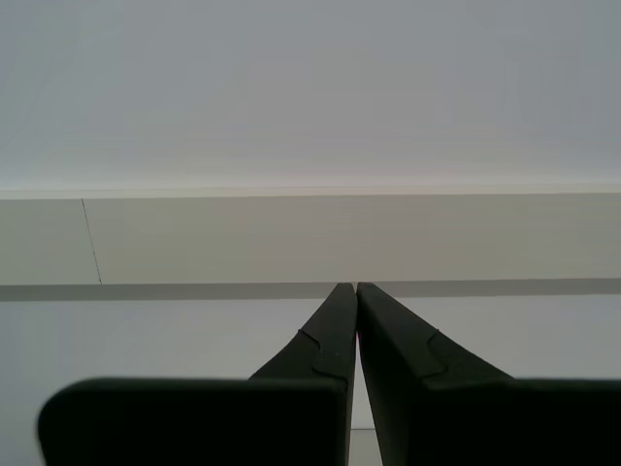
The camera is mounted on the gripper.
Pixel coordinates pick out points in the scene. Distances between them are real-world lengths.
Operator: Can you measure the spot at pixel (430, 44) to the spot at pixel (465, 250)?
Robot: That's roughly 23.8 centimeters.
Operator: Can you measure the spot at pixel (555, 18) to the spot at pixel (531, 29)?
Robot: That's roughly 2.5 centimeters.
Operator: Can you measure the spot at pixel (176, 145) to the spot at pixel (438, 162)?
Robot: That's roughly 30.7 centimeters.
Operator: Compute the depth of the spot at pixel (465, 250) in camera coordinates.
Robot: The camera is 45.9 centimeters from the spot at pixel (465, 250).
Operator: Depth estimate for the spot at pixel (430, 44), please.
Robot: About 40.1 centimeters.
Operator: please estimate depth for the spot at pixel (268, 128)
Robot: Estimated at 43.3 centimeters.
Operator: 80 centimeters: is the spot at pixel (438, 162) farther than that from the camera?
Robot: No.
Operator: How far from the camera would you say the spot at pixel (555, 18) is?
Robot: Looks like 39.1 centimeters.
